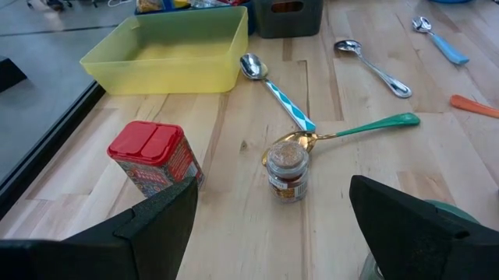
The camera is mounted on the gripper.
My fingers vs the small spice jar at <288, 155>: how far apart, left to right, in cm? It comes to 2.3 cm right.
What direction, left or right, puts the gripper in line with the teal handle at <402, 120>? Right, that's it.
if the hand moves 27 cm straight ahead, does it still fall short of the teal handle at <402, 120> no
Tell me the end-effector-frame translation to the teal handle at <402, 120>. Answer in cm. It's 17.0 cm right, 2.2 cm down and 19.6 cm forward.
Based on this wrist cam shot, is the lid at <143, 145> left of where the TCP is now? yes
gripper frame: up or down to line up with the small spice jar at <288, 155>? It's down in the gripper's frame.
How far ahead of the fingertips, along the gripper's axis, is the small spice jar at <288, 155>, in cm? Something like 11.3 cm.
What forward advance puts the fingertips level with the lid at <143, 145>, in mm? 118 mm.
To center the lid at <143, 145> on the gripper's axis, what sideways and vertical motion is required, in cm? To center the lid at <143, 145> on the tool axis, the gripper moves 10.9 cm left and 2.5 cm down.
